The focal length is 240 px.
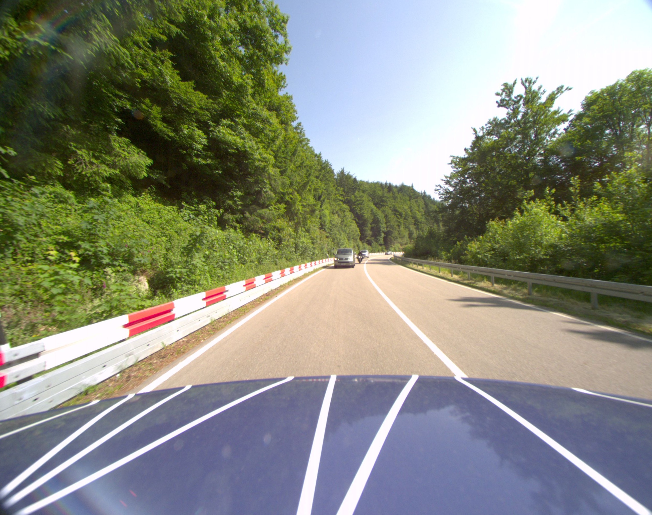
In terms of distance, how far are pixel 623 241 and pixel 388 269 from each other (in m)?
13.8

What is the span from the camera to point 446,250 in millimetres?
30832

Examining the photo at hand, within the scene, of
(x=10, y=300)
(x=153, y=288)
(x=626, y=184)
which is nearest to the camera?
(x=10, y=300)

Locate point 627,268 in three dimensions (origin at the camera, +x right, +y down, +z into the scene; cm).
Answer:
(956, 36, 731)

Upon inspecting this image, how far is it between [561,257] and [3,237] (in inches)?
713

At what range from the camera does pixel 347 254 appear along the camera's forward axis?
86.7 feet

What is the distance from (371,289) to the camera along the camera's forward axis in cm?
1046

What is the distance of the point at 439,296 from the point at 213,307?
24.1 feet

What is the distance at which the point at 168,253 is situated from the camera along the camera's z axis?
894 centimetres

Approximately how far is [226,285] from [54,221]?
436 centimetres

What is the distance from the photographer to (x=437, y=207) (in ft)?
135

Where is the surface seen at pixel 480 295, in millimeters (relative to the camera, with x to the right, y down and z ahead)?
(5797, 1401, 8850)

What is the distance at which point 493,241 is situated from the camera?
52.9 ft

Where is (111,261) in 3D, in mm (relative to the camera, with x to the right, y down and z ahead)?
(-5563, 116, 6477)

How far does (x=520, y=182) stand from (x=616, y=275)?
28.2m

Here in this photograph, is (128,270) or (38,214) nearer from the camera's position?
(38,214)

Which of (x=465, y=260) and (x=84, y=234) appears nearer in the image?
(x=84, y=234)

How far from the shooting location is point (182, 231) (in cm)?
998

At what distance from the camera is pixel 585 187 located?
20.7 meters

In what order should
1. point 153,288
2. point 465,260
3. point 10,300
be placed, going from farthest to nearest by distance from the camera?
point 465,260
point 153,288
point 10,300

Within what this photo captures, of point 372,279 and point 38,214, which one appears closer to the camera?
point 38,214

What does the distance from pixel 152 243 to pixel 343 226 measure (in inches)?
2352

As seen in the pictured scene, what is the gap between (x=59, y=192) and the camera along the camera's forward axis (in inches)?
289
